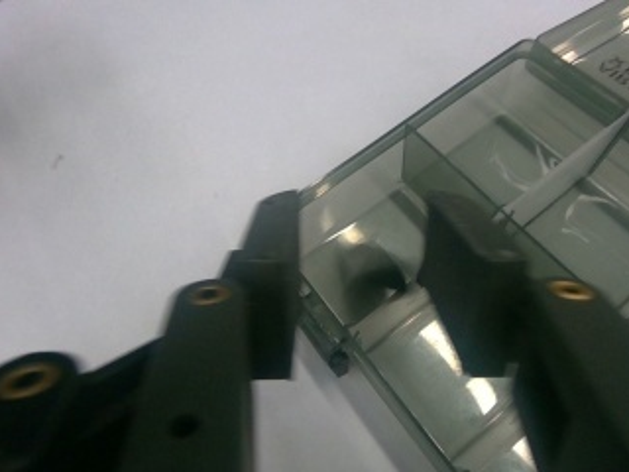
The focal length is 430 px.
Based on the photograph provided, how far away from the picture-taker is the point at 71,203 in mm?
212

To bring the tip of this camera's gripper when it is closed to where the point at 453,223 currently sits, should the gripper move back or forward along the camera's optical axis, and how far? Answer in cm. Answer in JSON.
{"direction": "back", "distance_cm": 2.5}

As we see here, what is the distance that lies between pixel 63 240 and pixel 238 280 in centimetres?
16.1

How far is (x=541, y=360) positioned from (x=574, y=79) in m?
0.135

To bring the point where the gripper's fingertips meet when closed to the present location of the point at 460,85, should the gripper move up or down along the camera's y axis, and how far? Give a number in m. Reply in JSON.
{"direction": "up", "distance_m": 0.062}

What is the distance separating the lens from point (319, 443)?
15.1 cm

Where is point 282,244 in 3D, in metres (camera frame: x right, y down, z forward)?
(-0.006, 0.002, 0.086)

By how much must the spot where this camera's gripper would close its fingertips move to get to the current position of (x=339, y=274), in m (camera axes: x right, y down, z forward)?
(-0.004, 0.009, 0.065)

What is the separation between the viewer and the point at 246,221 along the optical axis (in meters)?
0.194

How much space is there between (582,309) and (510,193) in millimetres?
125

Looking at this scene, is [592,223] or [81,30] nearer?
[592,223]

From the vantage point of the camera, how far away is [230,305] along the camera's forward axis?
7.1 centimetres

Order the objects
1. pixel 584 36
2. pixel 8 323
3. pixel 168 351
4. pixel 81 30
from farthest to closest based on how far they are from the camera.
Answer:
pixel 81 30 > pixel 584 36 > pixel 8 323 > pixel 168 351

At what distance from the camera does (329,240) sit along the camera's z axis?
7.22 inches

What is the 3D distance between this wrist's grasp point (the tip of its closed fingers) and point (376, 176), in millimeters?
65

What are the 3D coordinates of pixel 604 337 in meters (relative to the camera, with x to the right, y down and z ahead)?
(0.042, 0.015, 0.059)

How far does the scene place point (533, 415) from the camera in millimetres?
66

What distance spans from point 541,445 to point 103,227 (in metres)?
0.196

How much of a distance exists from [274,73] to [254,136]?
42 mm

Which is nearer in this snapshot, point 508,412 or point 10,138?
point 508,412

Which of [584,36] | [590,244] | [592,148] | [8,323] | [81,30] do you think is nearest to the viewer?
[592,148]

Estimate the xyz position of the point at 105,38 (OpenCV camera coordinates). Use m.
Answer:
(-0.126, -0.119, 0.262)

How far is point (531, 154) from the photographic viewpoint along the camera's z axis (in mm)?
185

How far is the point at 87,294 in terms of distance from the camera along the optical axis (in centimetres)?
19.0

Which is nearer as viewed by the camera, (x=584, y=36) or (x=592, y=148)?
(x=592, y=148)

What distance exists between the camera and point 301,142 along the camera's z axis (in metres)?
0.208

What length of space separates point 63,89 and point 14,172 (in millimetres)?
56
